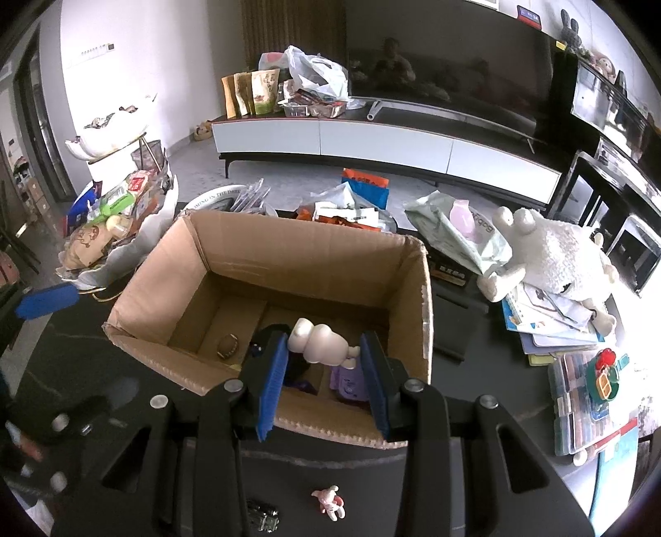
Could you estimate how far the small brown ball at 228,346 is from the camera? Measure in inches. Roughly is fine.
Maybe 11 in.

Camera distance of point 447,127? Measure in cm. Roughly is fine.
102 cm from the camera.

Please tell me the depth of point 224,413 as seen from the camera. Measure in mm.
62 mm.

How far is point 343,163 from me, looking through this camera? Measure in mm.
The depth is 1223 mm.

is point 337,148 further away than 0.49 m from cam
Yep

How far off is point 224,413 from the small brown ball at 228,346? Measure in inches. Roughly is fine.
~9 in

